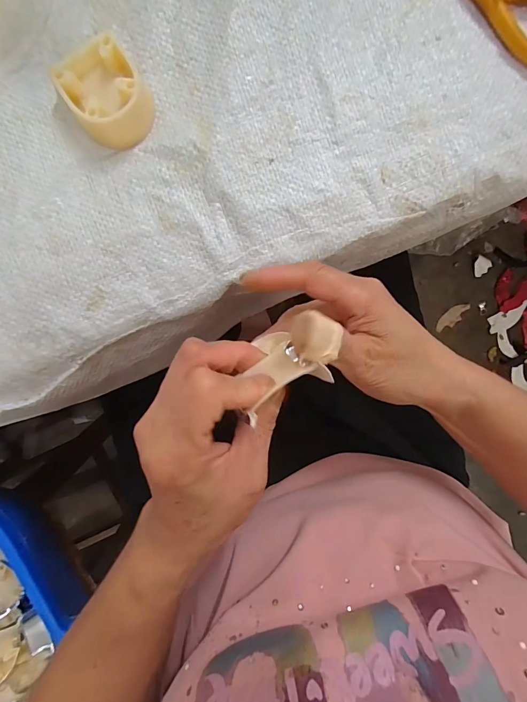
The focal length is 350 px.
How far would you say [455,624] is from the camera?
0.16 meters

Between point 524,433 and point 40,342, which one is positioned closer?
point 524,433

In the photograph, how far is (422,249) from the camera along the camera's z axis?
84.2cm

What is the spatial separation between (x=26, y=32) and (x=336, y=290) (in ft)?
0.83

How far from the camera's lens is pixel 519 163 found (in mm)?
236

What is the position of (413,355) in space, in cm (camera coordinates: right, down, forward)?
(8.0, 0.2, 18.9)

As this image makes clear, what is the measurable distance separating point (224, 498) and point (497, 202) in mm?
272

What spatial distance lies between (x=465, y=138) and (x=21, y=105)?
0.940ft

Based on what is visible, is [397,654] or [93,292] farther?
[93,292]

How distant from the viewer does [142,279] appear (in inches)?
9.13

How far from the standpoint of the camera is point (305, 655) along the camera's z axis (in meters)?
0.16

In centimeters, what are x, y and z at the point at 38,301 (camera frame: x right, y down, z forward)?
(-14.6, -3.2, 22.9)

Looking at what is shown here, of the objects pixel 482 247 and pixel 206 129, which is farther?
pixel 482 247

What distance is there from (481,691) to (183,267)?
25.3cm

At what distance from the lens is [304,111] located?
229 millimetres

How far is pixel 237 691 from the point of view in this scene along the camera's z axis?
0.16m

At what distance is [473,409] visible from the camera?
20.3cm

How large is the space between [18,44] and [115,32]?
0.06 metres

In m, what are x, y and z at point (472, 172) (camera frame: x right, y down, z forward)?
(0.138, -0.118, 0.233)

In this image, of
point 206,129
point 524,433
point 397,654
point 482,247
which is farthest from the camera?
point 482,247

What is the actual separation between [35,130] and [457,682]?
1.197 feet

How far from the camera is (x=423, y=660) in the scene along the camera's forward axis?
0.507ft

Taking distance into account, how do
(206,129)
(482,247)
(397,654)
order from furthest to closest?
1. (482,247)
2. (206,129)
3. (397,654)
